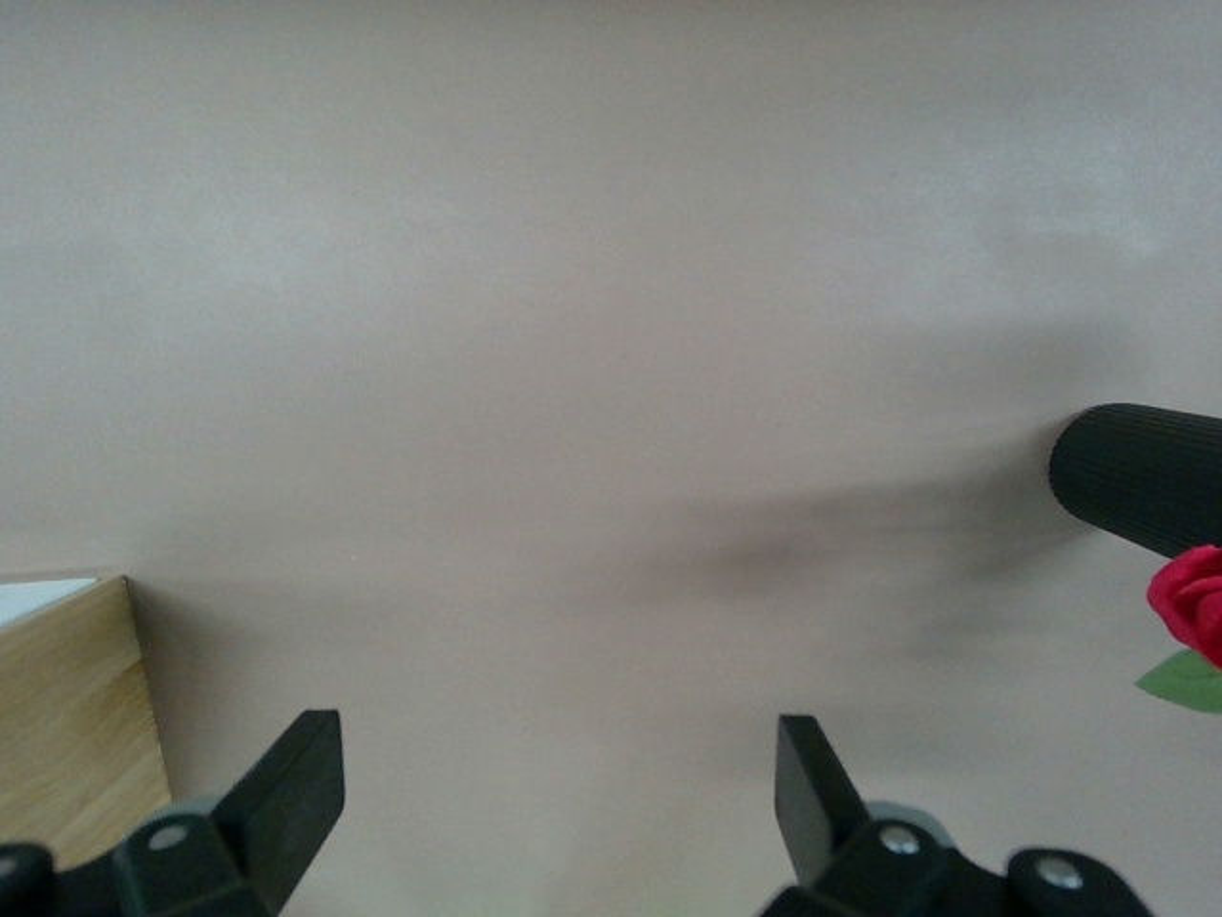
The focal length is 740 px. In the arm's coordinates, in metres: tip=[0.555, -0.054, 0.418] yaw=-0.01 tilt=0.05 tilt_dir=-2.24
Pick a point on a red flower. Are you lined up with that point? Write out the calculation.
Red flower: at (1194, 597)
Spot straight below the gripper: (613, 454)
Offset right in the image ~ 0.190 m
Offset up in the image ~ 0.005 m (as if seen from straight overhead; perspective puts the point's pixel below the landing spot)
Image right, in the arm's axes = (cos(yaw), sin(yaw)) = (cos(-0.01), sin(-0.01)) = (1.000, -0.010)
Image up, in the arm's axes = (-sin(yaw), cos(yaw)) = (0.010, 1.000)
Move = offset right * image right + offset up * image up = 0.190 * (1.000, -0.010) + 0.005 * (0.010, 1.000) = (0.190, 0.003) m
New position = tip + move = (0.555, -0.054) + (0.190, 0.003) = (0.745, -0.051) m
Length of the move = sqrt(0.190**2 + 0.003**2) = 0.190 m
Lined up (within 0.02 m)? 0.190 >= 0.02, so no
